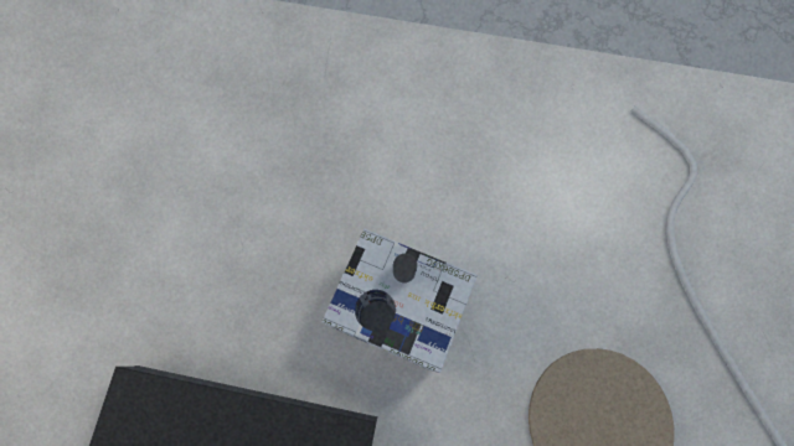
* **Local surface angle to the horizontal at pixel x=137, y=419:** 0 deg
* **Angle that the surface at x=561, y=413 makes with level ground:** 0 deg
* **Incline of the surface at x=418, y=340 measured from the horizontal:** 0 deg
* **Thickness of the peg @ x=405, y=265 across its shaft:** 1.3 centimeters
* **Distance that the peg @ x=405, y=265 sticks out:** 1.9 centimeters
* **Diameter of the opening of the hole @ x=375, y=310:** 2.3 centimeters
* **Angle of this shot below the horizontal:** 75 deg
